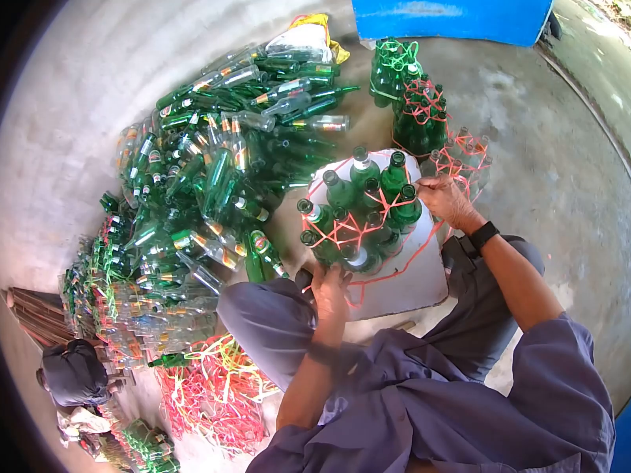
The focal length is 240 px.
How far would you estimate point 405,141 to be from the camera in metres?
0.732

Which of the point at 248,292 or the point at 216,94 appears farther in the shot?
the point at 216,94

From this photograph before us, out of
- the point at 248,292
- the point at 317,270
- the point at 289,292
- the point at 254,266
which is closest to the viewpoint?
the point at 248,292

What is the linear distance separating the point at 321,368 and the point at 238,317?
0.180 metres

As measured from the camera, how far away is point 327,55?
3.141 feet

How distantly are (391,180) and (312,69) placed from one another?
89.6 cm

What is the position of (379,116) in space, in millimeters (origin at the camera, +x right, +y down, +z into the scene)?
(270, -543, 973)

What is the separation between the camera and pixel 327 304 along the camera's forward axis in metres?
0.442

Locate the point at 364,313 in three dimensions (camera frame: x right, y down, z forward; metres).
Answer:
(0.126, 0.205, 0.610)

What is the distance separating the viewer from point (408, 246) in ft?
2.004

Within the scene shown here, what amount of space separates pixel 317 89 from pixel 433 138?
0.634 meters

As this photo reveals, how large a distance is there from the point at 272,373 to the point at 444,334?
0.354m

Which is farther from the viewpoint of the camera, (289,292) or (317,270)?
(289,292)

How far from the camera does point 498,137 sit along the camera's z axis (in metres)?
0.748

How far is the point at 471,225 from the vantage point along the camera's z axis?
1.086 feet

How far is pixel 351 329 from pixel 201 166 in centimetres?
90.1

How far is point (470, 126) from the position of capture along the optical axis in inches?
31.58

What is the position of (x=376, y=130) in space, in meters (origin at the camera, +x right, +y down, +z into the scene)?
(0.248, -0.450, 0.939)

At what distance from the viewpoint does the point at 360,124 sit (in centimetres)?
96.0

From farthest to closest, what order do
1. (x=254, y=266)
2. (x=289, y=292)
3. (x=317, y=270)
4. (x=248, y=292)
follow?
(x=254, y=266), (x=289, y=292), (x=317, y=270), (x=248, y=292)

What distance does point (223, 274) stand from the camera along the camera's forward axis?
1.015m

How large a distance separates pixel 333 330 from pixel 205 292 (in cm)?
78.6
